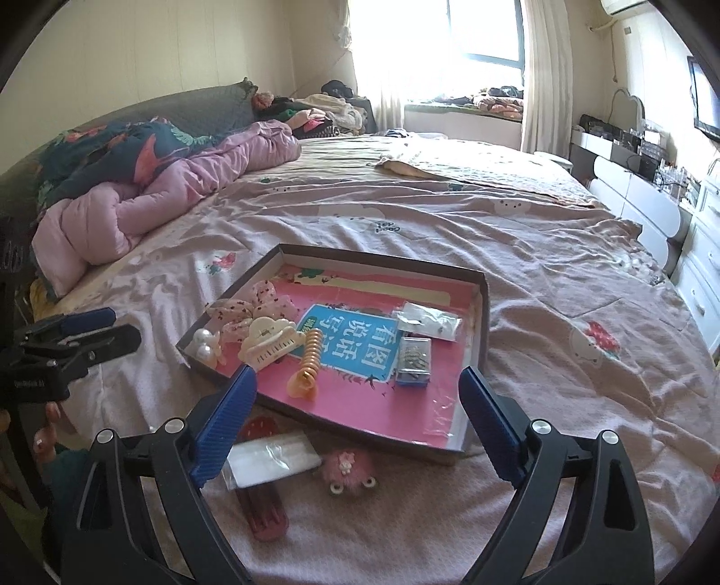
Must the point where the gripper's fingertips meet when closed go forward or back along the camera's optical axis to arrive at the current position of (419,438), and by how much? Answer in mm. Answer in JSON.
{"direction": "forward", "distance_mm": 78}

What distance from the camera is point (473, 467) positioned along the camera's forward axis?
17.6cm

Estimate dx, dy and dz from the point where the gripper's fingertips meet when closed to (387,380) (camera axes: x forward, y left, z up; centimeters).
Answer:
(12.7, -2.8, -4.5)

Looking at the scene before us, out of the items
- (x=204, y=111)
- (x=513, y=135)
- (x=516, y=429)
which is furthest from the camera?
(x=513, y=135)

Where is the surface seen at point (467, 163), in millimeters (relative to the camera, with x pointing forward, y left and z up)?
(921, -424, 509)

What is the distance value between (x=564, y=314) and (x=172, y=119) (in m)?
2.075

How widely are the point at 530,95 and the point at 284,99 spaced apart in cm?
219.0

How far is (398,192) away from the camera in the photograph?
2.054ft

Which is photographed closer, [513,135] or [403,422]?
[403,422]

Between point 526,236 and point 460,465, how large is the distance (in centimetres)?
43.5

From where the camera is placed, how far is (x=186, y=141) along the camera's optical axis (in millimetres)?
754

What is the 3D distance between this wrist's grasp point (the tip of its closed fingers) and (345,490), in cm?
12.2

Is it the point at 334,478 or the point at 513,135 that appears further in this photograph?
the point at 513,135

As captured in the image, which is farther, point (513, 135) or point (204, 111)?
point (513, 135)

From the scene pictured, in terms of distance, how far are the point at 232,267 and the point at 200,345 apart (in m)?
0.202

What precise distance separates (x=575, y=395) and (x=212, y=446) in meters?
0.308

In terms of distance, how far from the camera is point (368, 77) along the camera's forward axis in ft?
6.945

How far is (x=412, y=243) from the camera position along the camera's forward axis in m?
0.457

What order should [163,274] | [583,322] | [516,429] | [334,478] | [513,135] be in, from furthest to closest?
1. [513,135]
2. [163,274]
3. [583,322]
4. [334,478]
5. [516,429]

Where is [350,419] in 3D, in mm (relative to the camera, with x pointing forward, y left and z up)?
(227, 6, -109)

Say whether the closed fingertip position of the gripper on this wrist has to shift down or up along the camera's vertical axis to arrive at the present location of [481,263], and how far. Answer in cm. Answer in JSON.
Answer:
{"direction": "up", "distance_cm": 8.5}

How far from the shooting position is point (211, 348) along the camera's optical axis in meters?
0.266

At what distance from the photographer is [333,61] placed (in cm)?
211.0

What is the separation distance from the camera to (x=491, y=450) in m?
0.075

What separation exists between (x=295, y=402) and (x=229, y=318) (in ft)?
0.431

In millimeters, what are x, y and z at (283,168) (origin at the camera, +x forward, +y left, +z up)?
(1070, 317, 546)

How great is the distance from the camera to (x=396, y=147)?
1.220 metres
